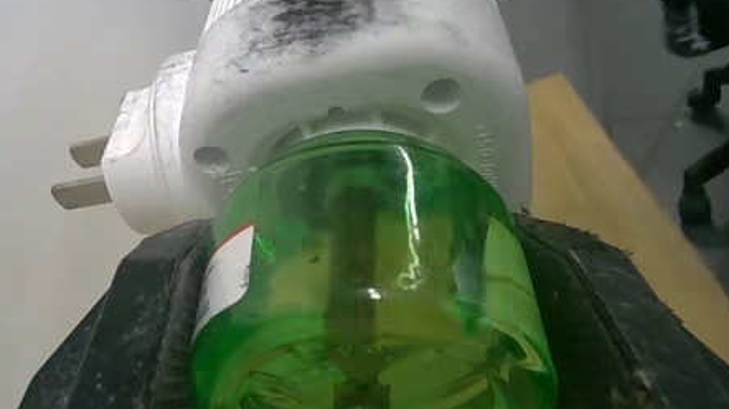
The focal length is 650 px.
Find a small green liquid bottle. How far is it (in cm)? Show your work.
Pixel: (370, 347)
Opposite edges: (200, 310), (538, 310)
Size in the image = 538 - 200 = 338 px
Real size ≈ 3.6 cm
Depth = focal length * real size / size in the image = 650 * 3.6 / 338 = 6.9 cm
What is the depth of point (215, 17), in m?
0.10
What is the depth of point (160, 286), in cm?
7.2
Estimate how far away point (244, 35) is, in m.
0.09
